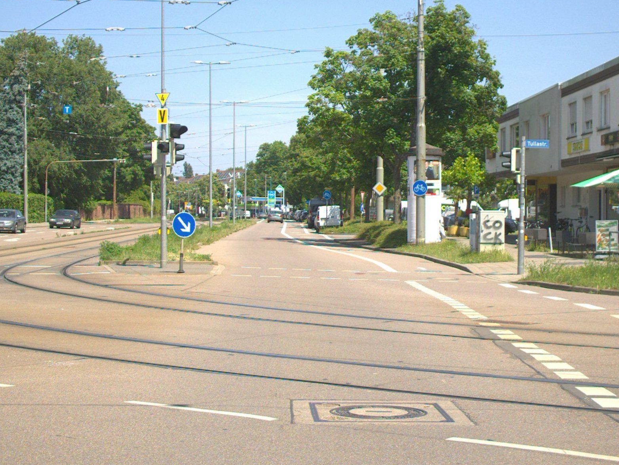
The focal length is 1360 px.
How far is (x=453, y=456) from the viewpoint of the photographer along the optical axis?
318 inches

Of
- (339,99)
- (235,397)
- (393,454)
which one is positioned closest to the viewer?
(393,454)

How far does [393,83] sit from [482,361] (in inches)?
1846

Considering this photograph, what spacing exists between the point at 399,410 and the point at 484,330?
292 inches

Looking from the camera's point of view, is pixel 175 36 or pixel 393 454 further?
pixel 175 36

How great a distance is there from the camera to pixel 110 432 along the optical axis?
8741 millimetres

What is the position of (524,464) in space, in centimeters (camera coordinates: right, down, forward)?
(125, 135, 795)

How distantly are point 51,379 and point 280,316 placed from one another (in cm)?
806

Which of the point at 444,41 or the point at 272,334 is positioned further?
the point at 444,41

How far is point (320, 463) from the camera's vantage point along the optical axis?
7740mm

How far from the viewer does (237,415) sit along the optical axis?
9559 mm

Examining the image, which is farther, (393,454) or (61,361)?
(61,361)

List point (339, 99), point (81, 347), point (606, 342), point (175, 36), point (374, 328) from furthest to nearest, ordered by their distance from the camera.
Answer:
point (339, 99) → point (175, 36) → point (374, 328) → point (606, 342) → point (81, 347)

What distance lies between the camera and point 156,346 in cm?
1459

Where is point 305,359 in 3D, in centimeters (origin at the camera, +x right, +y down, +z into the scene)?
(-3, 126, 1358)

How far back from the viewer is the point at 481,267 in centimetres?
3776

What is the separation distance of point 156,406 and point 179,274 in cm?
2049

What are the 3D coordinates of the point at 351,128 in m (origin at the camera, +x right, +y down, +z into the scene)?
(2.22, -5.53, 72.48)

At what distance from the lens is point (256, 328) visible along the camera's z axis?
55.4 ft

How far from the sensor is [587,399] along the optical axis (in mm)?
11005

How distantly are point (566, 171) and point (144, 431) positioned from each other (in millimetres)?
54861

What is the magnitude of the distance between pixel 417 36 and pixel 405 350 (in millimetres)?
45220

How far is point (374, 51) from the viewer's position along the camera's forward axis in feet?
215
